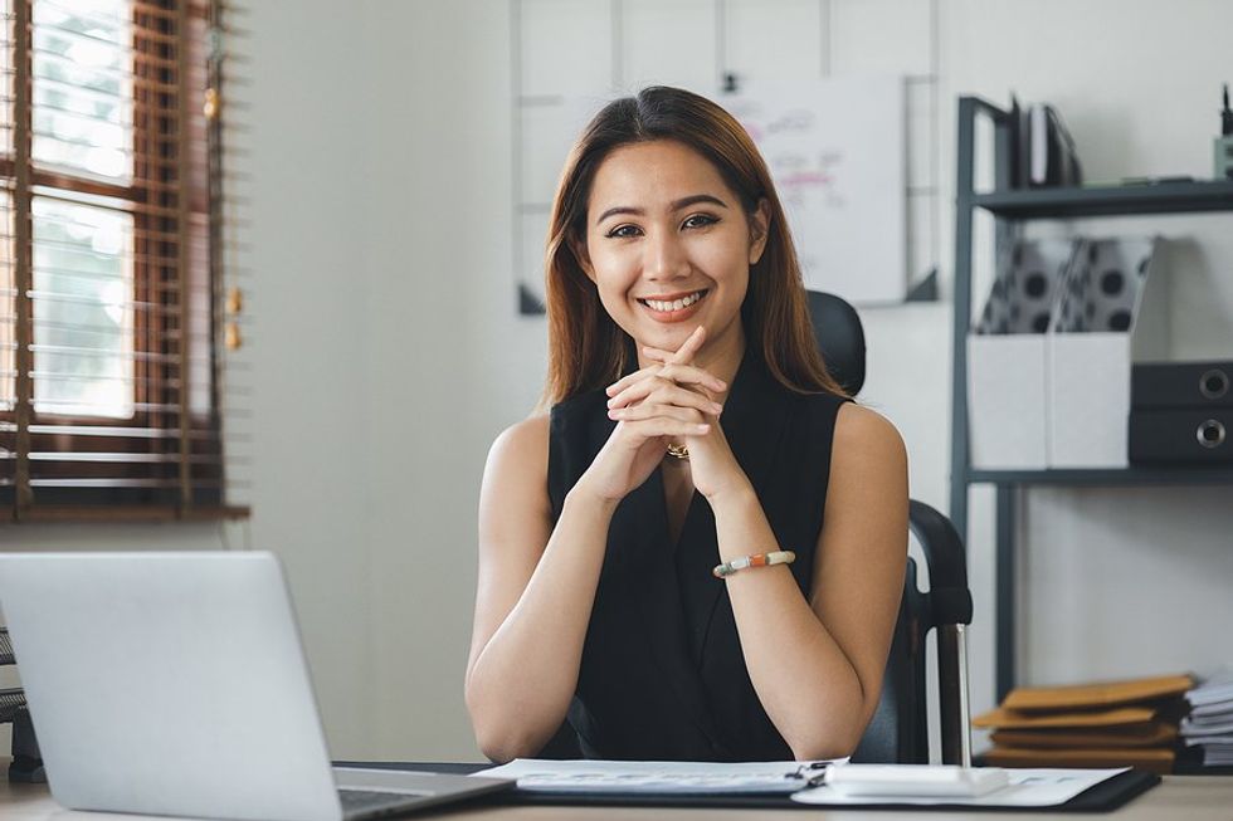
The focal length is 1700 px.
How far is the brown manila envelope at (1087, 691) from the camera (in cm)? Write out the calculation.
Edges: (1000, 704), (1195, 686)
Physical size ≈ 31.5 cm
Apparent size = √((1195 − 1000)² + (704 − 686)²) = 196 px
Depth = focal length × physical size / apparent size = 1700 × 31.5 / 196 = 273.2 cm
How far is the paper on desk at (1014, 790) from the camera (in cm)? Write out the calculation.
Edges: (792, 799), (1126, 769)
Physical size ≈ 23.0 cm
Apparent size = √((1126 − 792)² + (799 − 769)²) = 335 px
Depth = focal length × physical size / apparent size = 1700 × 23.0 / 335 = 116.7 cm
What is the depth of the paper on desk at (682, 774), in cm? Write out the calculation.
Edges: (472, 774), (824, 774)
Physical size ≈ 25.8 cm
Apparent size = 824 − 472 = 352 px
Depth = focal length × physical size / apparent size = 1700 × 25.8 / 352 = 124.6 cm
